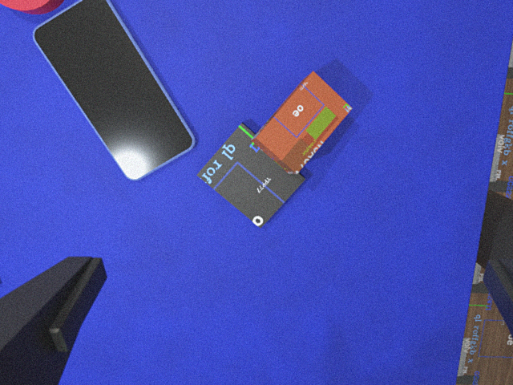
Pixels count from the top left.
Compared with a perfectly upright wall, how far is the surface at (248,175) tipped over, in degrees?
90°
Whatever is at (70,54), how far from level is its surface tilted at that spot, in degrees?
0°
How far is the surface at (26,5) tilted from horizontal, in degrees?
1°
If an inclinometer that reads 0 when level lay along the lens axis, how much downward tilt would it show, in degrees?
77°
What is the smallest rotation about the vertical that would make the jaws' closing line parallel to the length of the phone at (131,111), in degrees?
60°
